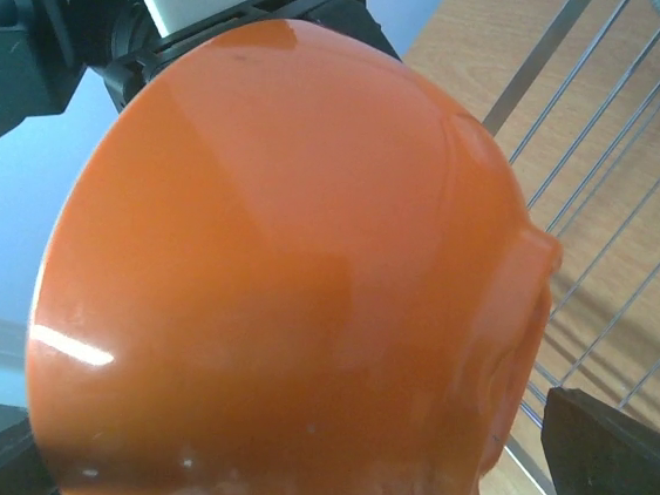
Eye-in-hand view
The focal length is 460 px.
Operator: Estimate, in the real 3D scene, the distance from the spot at [612, 465] to the spot at [546, 124].
Robot: 35.1 centimetres
Operator: The spot at [546, 124] — depth?
Robot: 37.2 centimetres
Operator: If you stretched a string from the spot at [203, 300] straight to the spot at [106, 42], how long would it be?
Robot: 18.6 centimetres
Operator: Find the depth of the spot at [48, 475].
Robot: 6.7 centimetres
Operator: Checking: how far is the spot at [422, 185] from my camera right now?
Robot: 6.6 centimetres
Operator: Checking: how far is the spot at [49, 134] from the spot at [48, 475]?
Robot: 60.3 centimetres
Operator: Compute the depth difference, the spot at [106, 42] minus the spot at [612, 465].
Robot: 12.1 centimetres
